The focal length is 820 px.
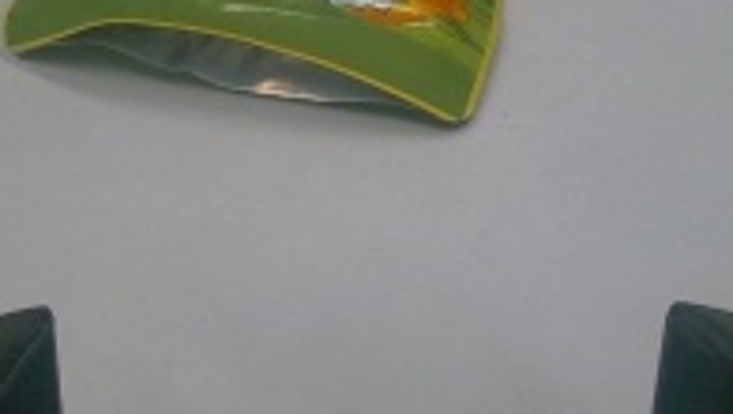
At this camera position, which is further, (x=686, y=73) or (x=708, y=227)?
(x=686, y=73)

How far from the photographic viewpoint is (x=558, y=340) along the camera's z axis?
176mm

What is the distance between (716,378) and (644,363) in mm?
89

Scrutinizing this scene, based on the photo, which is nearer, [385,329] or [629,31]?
[385,329]

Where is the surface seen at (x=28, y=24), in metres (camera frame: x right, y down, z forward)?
(-0.101, -0.055, 0.242)

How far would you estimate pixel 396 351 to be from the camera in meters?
0.174

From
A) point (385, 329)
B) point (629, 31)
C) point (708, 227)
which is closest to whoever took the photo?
point (385, 329)

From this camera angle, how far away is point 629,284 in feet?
0.614

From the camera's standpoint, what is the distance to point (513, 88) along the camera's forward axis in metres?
0.235

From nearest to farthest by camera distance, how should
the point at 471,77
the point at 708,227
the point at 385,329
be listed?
the point at 385,329, the point at 708,227, the point at 471,77

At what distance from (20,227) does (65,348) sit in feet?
0.138

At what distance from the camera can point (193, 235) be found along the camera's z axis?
19.8cm

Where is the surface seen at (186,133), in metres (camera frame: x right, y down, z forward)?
(-0.050, -0.020, 0.224)

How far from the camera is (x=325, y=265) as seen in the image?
19.1cm

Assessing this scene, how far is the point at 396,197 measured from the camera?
0.206 m

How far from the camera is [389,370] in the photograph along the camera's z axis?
0.560 ft

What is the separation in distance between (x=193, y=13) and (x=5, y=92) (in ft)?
0.216

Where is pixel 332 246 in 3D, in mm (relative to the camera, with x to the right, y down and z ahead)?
(-8, 10, 195)

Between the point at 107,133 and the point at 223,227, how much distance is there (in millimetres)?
52

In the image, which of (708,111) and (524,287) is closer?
(524,287)

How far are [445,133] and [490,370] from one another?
0.074m

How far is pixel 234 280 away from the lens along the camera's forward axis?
0.188m

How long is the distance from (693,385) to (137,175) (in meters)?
0.158
